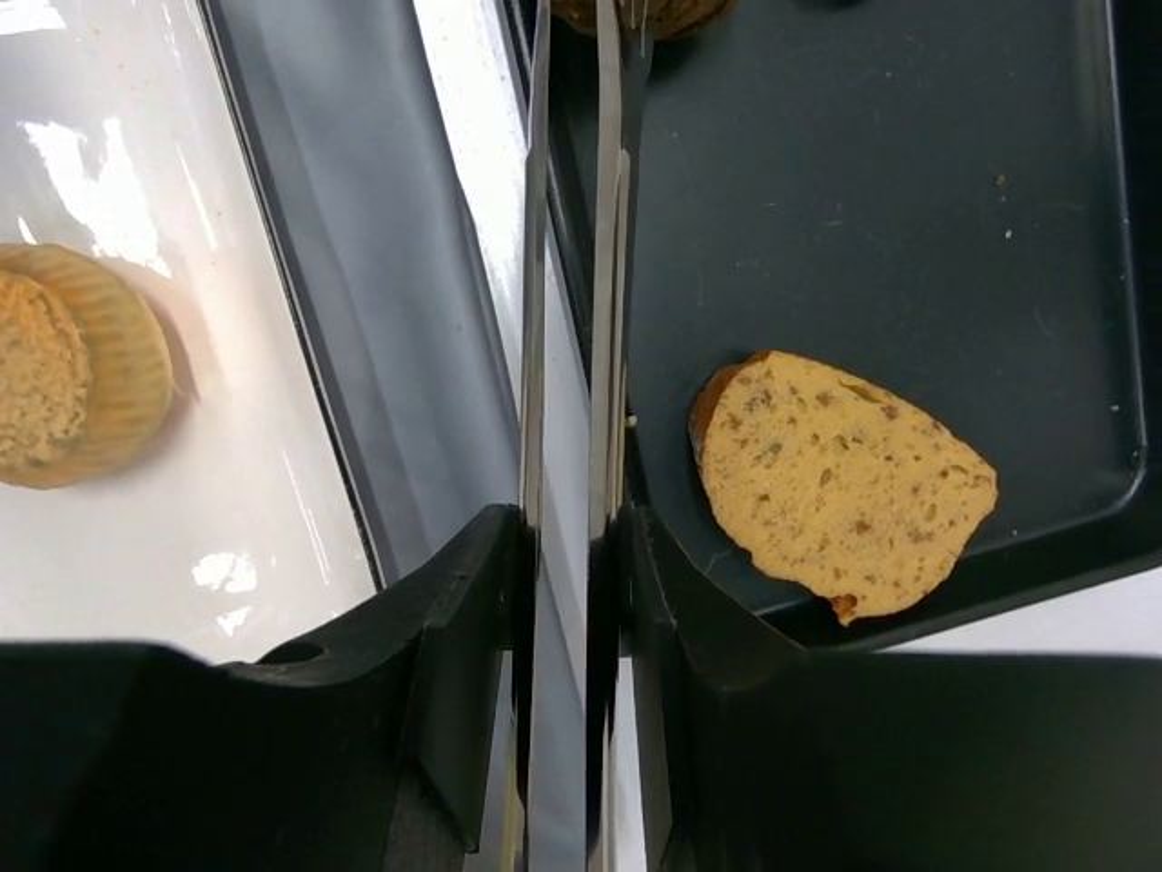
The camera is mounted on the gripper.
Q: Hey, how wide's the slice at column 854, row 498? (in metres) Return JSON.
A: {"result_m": 0.077}
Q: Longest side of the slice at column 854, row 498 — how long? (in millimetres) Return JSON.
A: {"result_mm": 114}
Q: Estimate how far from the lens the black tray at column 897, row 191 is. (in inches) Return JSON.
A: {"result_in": 10.3}
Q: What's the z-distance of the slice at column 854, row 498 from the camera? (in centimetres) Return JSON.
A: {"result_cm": 25.3}
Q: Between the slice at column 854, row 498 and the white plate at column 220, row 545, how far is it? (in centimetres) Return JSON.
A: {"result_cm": 21.4}
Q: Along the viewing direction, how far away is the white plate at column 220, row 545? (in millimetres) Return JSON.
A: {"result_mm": 226}
